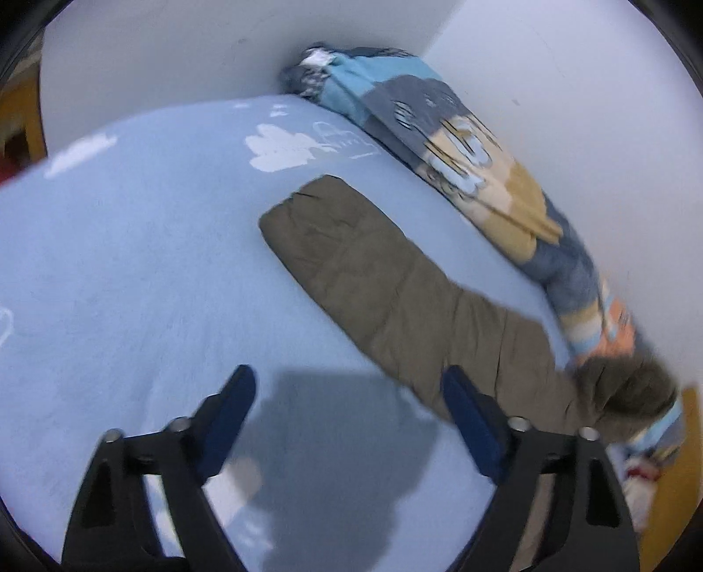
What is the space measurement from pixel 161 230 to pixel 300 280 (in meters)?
0.147

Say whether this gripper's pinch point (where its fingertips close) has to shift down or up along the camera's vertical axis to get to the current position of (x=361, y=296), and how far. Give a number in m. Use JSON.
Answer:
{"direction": "up", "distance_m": 0.033}

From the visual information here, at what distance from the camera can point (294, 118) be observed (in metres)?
0.399

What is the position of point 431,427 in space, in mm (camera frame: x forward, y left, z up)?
(224, -76, -124)

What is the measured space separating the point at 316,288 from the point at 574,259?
50.0 cm

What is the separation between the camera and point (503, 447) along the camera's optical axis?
0.060 m

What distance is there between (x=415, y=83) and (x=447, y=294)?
451 millimetres

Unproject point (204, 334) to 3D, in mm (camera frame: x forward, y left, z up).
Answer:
(187, 112, -31)

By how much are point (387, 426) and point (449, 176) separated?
414 mm

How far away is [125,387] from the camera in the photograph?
138mm

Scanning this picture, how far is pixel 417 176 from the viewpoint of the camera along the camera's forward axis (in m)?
0.461

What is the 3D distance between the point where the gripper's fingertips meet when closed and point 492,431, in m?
0.078

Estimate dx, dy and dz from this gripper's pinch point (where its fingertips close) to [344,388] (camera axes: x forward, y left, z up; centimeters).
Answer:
(8.3, 0.4, -4.2)

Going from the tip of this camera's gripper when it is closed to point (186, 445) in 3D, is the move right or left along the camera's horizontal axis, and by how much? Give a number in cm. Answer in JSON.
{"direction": "left", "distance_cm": 4.8}

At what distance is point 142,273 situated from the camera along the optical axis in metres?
0.182

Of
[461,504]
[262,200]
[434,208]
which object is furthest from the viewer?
[434,208]

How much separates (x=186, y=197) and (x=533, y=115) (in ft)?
3.123

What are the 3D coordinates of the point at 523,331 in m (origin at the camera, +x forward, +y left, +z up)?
(0.274, -0.208, -0.045)

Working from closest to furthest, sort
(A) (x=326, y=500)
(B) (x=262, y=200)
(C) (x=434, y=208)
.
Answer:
(A) (x=326, y=500)
(B) (x=262, y=200)
(C) (x=434, y=208)

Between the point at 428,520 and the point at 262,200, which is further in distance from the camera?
the point at 262,200

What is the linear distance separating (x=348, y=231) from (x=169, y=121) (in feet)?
1.112

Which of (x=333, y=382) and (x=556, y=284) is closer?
(x=333, y=382)

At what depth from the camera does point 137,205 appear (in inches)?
8.05

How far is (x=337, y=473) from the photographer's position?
174 millimetres

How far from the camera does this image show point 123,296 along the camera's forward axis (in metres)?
0.165

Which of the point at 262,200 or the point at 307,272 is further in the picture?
the point at 262,200

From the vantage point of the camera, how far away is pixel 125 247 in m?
0.182
